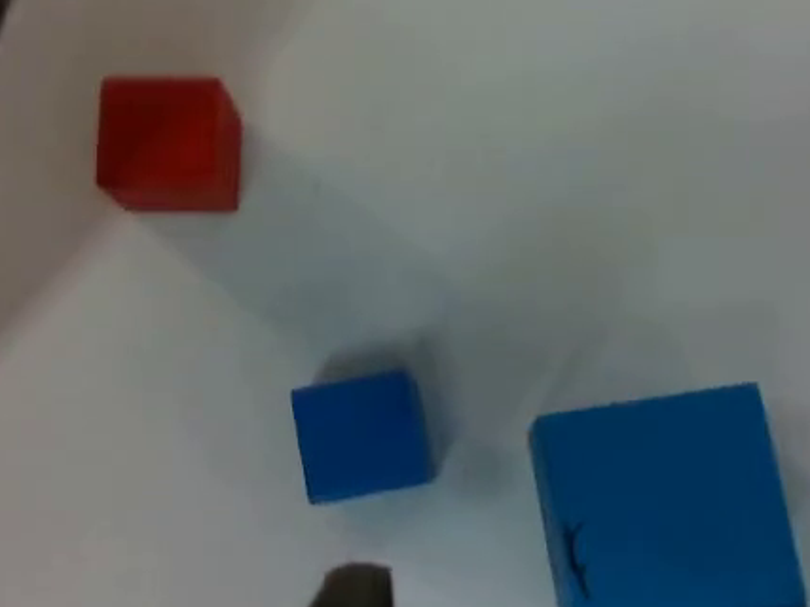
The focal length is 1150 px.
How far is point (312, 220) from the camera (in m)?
0.308
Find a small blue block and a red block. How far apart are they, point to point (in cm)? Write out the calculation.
Small blue block: pixel (363, 439), depth ≈ 27.0 cm
Red block: pixel (169, 150), depth ≈ 28.4 cm
Difference across the image ≈ 8.5 cm
Depth difference = 28.4 − 27.0 = 1.4 cm
Distance = √(difference across the image² + depth difference²) = √(8.5² + 1.4²) = 8.6 cm
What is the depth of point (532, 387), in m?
0.300
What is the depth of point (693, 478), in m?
0.246
